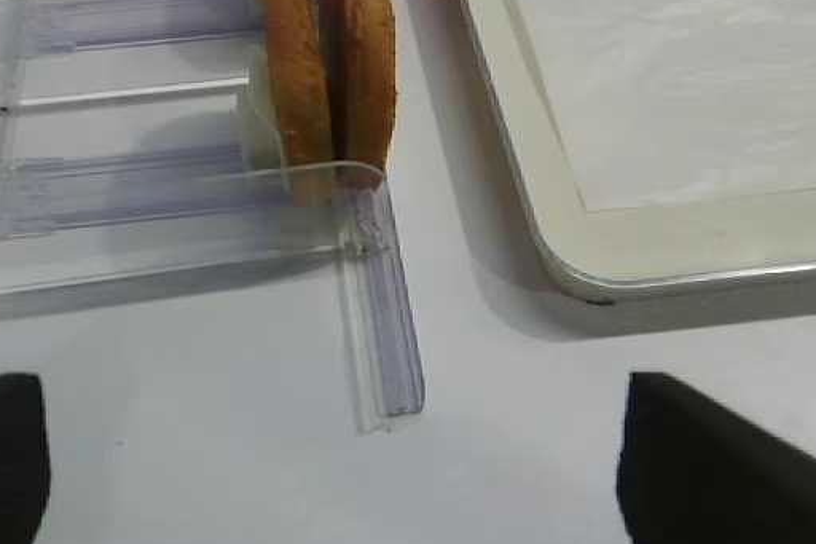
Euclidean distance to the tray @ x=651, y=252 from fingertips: 24.6 cm.
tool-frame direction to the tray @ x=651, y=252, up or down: Down.
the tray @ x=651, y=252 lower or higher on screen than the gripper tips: Higher.
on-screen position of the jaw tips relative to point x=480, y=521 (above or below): Above.
